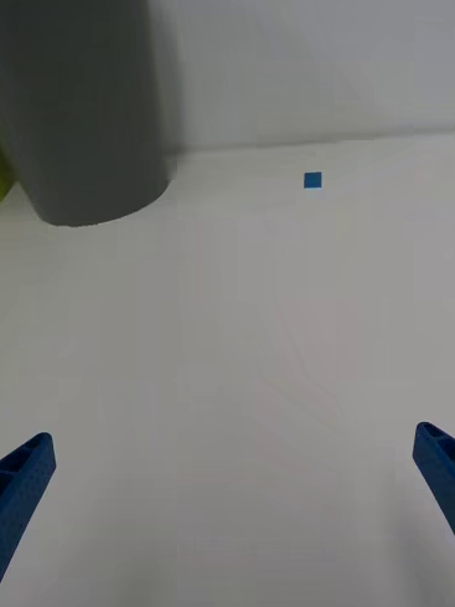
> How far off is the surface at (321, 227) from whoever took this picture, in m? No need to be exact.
Approximately 0.44 m.
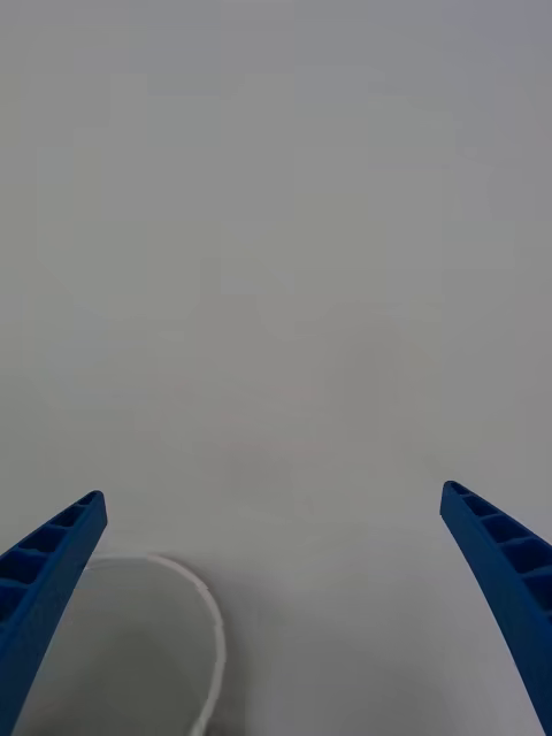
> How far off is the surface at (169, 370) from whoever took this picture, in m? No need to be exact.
Approximately 0.34 m.
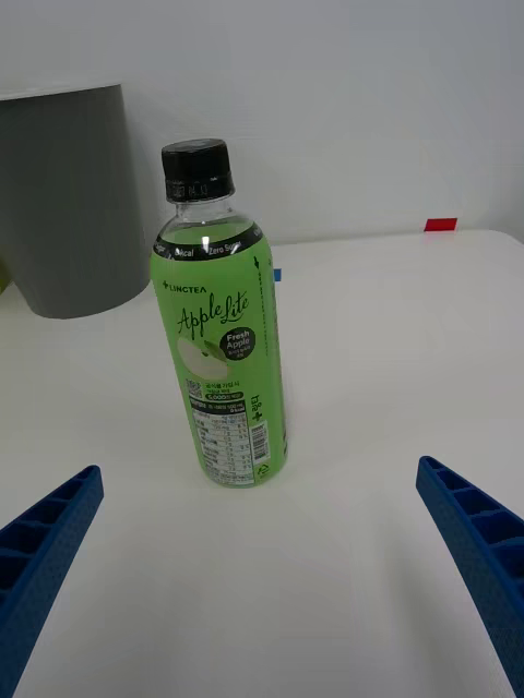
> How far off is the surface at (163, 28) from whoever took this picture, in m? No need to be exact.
Approximately 0.48 m.
